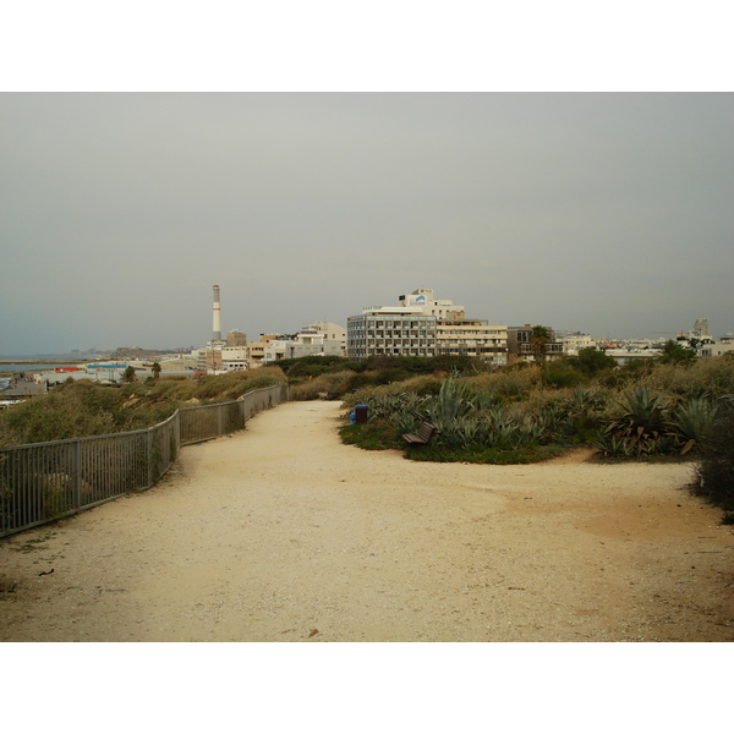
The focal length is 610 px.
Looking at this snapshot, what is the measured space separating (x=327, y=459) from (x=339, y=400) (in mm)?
20042

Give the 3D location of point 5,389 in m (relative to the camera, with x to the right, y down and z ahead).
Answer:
(-16.87, 1.06, 28.56)

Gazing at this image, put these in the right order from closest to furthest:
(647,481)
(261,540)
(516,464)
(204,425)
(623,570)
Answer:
(623,570), (261,540), (647,481), (516,464), (204,425)

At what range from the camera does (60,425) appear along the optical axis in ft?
33.0

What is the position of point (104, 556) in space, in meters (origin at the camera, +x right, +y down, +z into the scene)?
(-2.67, 1.92, 6.22)

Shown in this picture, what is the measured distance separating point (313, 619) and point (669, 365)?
58.5ft

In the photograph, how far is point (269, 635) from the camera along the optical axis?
13.9ft

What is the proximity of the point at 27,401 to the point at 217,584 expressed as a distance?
867 centimetres

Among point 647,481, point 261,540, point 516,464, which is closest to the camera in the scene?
point 261,540

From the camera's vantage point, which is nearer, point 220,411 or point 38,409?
point 38,409

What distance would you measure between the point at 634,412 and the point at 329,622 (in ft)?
29.0

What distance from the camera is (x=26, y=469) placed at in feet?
23.5

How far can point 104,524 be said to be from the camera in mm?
7570

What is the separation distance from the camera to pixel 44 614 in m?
4.61

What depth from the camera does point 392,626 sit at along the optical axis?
4312 mm

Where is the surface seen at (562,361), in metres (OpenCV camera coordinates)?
(9.13, -0.26, 28.62)

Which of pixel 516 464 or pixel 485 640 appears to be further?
pixel 516 464

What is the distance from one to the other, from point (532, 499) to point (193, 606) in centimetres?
521

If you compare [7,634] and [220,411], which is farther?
[220,411]

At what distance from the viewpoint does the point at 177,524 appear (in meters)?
7.61

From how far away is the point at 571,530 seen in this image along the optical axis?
6750mm

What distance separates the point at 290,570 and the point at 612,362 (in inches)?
1189

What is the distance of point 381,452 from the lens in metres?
14.0
